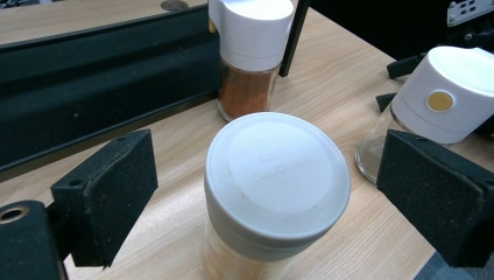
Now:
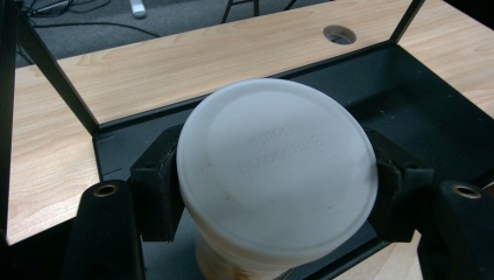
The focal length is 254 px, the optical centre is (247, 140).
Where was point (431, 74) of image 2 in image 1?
hidden
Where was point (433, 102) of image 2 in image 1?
hidden
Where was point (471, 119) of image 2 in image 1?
hidden
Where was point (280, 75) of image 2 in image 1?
[101, 28]
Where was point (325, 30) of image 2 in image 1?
[164, 4]
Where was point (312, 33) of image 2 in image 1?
[148, 5]
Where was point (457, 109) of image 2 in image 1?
hidden
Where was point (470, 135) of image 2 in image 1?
hidden
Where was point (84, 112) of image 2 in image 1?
out of view
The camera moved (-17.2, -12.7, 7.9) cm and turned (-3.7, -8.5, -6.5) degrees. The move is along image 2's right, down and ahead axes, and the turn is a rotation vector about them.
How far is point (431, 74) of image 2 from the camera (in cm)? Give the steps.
In image 1: hidden, so can't triangulate
Depth by eye ≈ 31.7 cm
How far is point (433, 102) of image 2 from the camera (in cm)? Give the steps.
In image 1: hidden, so can't triangulate
Depth by eye ≈ 28.9 cm
